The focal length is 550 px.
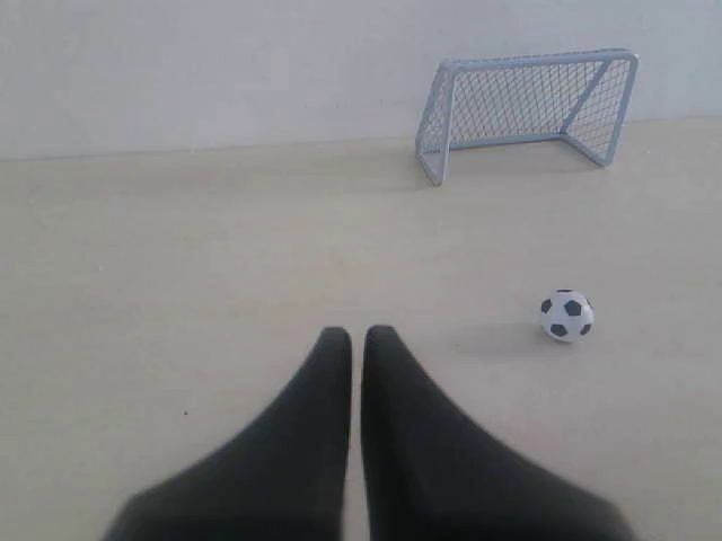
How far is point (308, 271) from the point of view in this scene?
0.457 meters

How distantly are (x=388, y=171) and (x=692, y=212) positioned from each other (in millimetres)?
297

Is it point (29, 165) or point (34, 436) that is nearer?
point (34, 436)

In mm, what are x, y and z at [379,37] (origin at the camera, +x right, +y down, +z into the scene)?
(23, -230, 617)

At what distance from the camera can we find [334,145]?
671 mm

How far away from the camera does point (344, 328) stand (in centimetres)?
39.7

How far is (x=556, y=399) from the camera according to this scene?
0.343 m

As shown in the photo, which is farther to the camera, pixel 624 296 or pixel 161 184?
pixel 161 184

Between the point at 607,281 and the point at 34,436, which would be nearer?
the point at 34,436

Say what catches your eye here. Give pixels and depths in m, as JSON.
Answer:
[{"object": "goal", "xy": [527, 106], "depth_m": 0.654}, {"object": "soccer ball", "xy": [565, 316], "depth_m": 0.371}]

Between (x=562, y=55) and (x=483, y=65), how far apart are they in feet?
0.263

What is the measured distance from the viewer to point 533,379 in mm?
357

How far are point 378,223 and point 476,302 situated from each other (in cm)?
13.7

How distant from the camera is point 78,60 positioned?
584mm

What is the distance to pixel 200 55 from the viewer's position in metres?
0.599

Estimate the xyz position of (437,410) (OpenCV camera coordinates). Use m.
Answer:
(0.011, 0.024, 0.081)

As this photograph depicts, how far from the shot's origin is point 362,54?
0.625 metres

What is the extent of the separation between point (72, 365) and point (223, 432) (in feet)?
0.405
